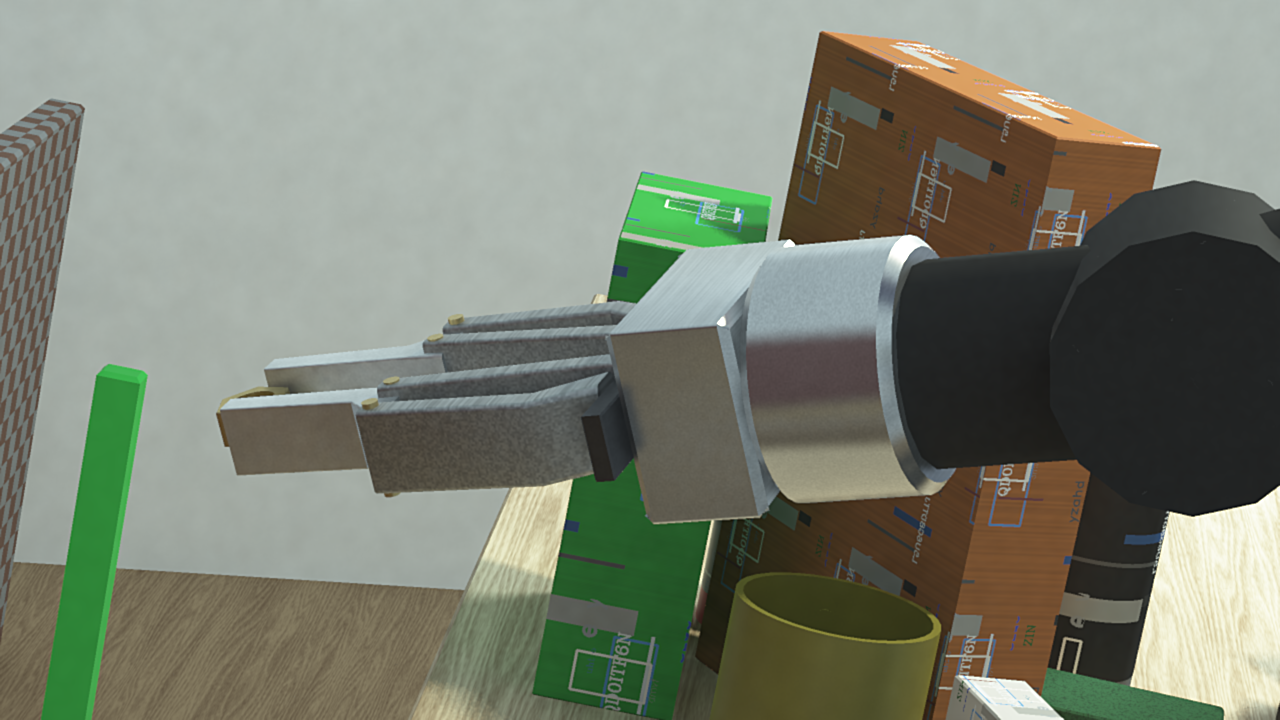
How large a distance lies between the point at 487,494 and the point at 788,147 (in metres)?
0.570

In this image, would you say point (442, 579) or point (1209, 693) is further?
point (442, 579)

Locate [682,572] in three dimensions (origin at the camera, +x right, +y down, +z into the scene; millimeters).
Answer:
(18, 89, 1707)

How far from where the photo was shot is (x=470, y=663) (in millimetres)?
1749

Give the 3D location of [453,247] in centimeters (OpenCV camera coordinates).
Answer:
(-22.6, -13.6, 492.2)

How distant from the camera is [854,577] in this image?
67.02 inches

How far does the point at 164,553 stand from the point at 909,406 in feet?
12.868

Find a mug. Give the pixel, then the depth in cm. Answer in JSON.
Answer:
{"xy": [819, 663], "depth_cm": 158.0}

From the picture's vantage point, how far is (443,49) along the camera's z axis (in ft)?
15.893

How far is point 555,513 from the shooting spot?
2.005 metres

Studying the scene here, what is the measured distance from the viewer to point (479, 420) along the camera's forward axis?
1.066 meters

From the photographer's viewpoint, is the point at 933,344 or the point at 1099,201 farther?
the point at 1099,201

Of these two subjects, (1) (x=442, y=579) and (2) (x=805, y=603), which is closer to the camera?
(2) (x=805, y=603)

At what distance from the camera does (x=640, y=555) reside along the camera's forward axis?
5.597ft

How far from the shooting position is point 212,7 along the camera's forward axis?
4724 mm

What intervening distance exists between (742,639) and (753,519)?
18.3cm

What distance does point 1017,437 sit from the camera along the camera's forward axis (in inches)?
40.53

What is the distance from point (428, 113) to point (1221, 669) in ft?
9.792
